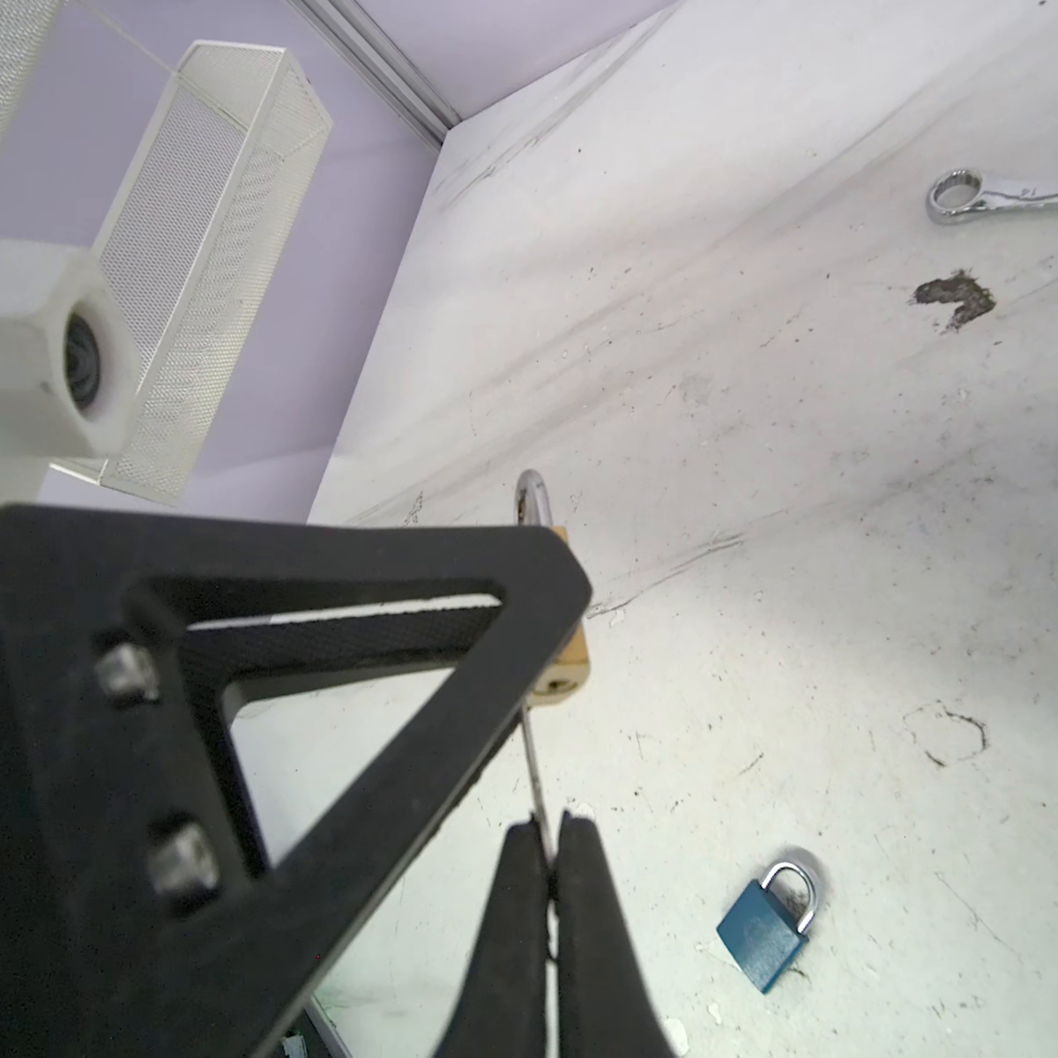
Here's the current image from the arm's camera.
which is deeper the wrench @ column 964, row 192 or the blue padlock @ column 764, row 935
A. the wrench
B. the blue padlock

A. the wrench

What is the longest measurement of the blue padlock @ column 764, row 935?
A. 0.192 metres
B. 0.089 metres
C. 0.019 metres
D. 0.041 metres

D. 0.041 metres

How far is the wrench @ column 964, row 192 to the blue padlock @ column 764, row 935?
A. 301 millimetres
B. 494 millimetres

A. 301 millimetres

